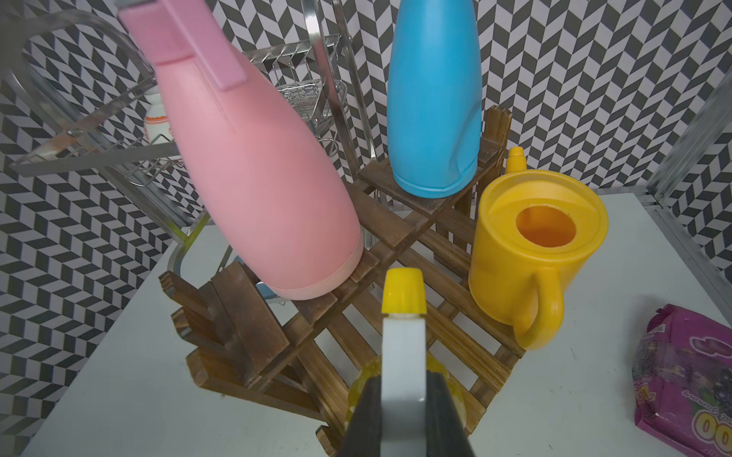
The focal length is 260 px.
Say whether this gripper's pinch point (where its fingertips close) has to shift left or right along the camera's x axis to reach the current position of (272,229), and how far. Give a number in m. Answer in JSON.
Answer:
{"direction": "left", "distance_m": 0.060}

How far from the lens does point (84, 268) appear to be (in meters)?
0.540

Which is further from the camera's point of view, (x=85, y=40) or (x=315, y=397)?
(x=85, y=40)

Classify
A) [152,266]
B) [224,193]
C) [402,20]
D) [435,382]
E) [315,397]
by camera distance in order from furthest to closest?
[152,266], [315,397], [402,20], [224,193], [435,382]

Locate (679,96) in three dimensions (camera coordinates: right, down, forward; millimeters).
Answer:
(497, -223, 427)

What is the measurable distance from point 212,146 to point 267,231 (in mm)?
45

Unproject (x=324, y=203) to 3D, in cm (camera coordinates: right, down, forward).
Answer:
(-3.4, -2.0, 15.4)

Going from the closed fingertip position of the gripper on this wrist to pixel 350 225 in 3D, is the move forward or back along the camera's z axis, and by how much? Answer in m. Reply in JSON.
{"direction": "forward", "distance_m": 0.086}

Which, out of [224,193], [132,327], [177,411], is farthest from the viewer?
[132,327]

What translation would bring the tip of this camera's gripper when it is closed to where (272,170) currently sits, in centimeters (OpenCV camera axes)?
(-5.3, -8.1, 2.8)

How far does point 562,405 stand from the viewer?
0.342m

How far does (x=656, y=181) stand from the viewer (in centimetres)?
53.4

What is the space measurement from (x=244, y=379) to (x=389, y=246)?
0.134m

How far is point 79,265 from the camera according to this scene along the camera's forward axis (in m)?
0.533

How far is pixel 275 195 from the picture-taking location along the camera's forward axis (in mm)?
128

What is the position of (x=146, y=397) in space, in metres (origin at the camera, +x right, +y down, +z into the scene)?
(-0.401, 0.251, 0.434)

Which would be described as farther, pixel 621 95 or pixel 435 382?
pixel 621 95

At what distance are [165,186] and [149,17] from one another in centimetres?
70.4

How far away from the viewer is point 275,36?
1.305ft

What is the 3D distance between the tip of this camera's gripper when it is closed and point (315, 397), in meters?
0.206

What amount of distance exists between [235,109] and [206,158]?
0.025 metres

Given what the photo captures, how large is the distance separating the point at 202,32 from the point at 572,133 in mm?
601

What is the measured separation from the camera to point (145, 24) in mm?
89

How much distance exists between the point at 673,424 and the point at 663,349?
0.266 ft

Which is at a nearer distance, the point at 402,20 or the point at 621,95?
the point at 402,20

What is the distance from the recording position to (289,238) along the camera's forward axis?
0.146 meters

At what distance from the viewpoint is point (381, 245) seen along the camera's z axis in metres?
0.216
